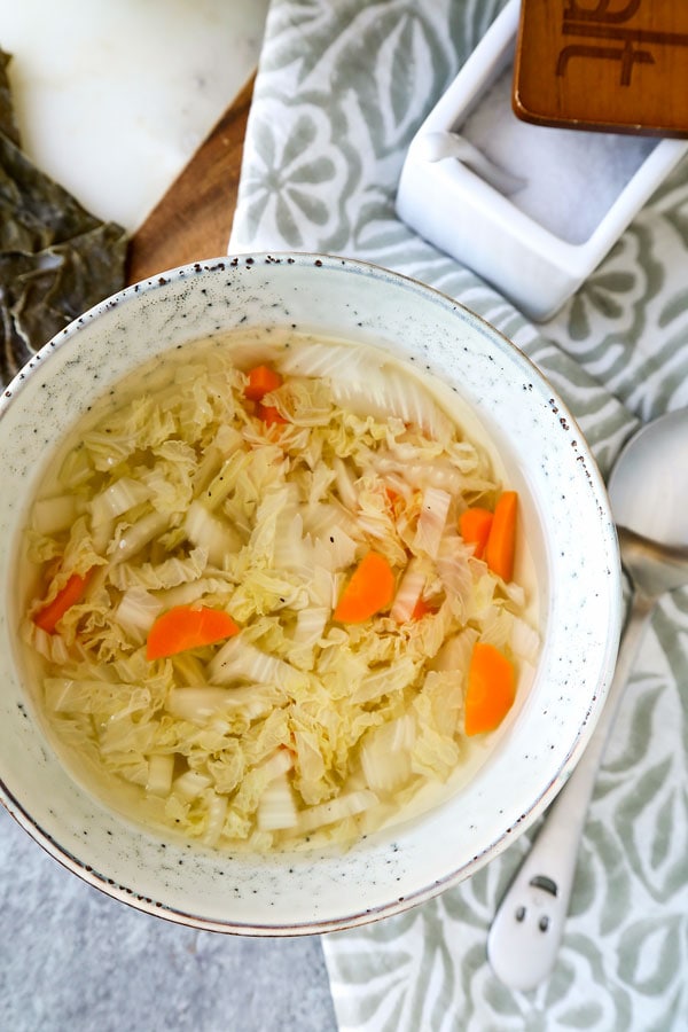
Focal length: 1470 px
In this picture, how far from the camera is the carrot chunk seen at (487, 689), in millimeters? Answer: 392 mm or so.
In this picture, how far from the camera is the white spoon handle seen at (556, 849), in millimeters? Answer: 437 mm or so.
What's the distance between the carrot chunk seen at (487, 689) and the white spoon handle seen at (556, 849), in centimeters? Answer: They're about 7.3 cm apart.
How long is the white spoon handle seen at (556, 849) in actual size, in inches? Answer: Around 4.8 in, longest side.
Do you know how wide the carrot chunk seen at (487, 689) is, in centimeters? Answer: Looks like 1.3 cm.
